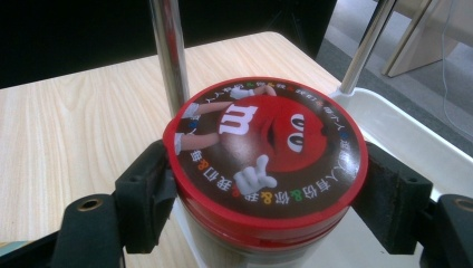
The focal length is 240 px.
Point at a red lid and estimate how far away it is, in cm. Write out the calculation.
Pixel: (264, 142)
Endpoints: (178, 187), (360, 134)
Size in the image = sqrt((360 - 178)^2 + (187 - 134)^2) = 190 px
Real size: about 6.3 cm
Depth = focal length * real size / size in the image = 240 * 6.3 / 190 = 8.0 cm
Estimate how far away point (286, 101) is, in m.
0.09
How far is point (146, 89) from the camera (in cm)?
33.3
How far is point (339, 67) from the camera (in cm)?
138.6
